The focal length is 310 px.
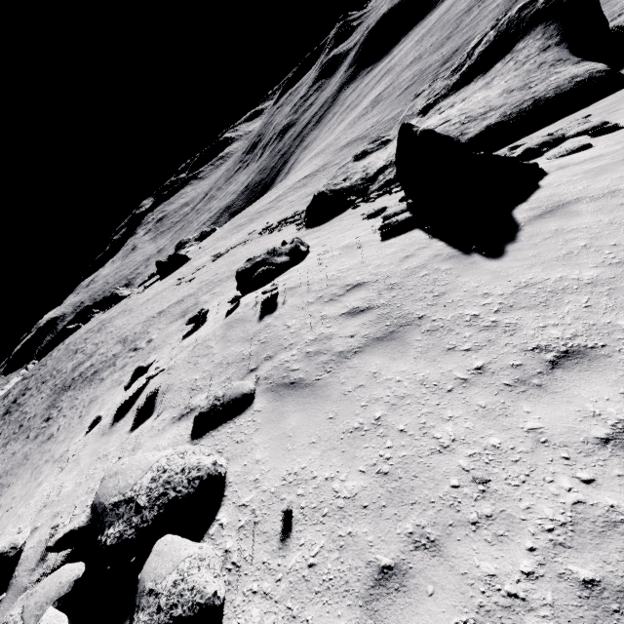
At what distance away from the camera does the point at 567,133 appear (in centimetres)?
1148

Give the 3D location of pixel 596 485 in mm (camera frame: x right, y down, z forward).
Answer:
(2199, 1339, 2414)

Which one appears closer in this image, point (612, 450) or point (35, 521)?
point (612, 450)

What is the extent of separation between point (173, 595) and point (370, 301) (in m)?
4.93

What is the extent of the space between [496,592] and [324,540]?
1.40 m

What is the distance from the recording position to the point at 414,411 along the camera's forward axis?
11.9ft

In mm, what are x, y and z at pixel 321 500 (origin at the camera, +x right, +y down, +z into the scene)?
(96, 1962, 3244)

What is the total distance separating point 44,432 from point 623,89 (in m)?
34.4

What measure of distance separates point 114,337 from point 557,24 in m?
41.7

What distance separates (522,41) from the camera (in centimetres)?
2517

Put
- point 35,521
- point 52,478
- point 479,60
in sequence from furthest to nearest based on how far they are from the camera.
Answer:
point 479,60 > point 52,478 > point 35,521

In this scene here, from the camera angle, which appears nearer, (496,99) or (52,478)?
(52,478)

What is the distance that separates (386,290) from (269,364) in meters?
2.72

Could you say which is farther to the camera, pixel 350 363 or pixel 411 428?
pixel 350 363

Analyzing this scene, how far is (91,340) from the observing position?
111ft

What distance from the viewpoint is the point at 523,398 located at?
10.6 ft

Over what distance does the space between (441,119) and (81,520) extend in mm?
28420

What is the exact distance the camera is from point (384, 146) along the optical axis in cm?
3312

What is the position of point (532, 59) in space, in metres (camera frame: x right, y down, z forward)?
(15.64, -17.85, 22.09)

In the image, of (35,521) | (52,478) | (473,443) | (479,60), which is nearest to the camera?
(473,443)

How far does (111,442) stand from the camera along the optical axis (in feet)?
22.9

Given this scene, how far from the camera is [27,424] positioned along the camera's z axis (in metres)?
23.0

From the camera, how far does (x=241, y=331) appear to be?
7.84 meters
